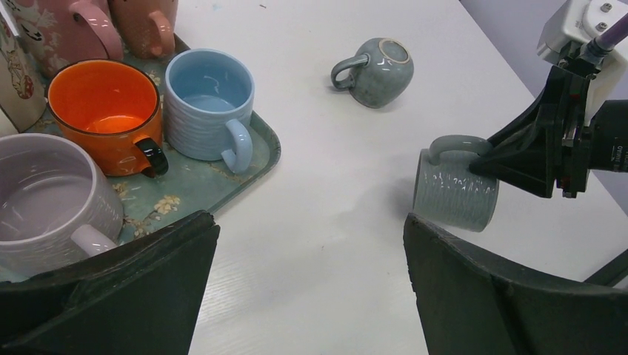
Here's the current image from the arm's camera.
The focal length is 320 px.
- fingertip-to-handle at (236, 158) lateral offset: Left by 3 inches.
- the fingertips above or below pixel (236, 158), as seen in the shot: Below.
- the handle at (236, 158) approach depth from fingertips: 6 inches.
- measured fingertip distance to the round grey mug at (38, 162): 11 inches.
